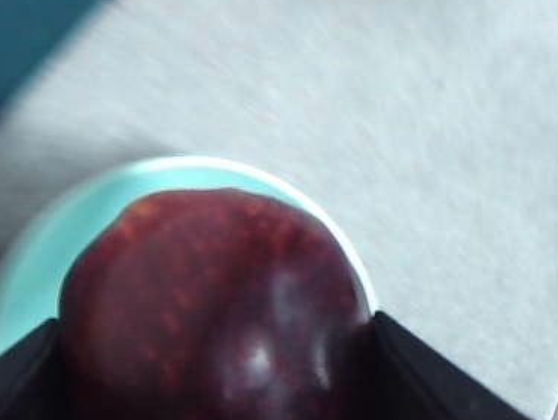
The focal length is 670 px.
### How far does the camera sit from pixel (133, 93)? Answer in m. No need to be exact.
Approx. 0.28 m.

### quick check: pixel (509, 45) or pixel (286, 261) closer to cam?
Pixel (286, 261).

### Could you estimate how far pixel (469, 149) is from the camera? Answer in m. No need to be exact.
Approx. 0.32 m.

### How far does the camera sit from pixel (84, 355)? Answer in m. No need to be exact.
Approx. 0.11 m.

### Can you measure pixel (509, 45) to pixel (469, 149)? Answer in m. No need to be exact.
Approx. 0.06 m.

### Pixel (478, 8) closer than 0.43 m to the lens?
Yep.

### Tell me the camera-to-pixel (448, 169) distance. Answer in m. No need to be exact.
Approx. 0.31 m.

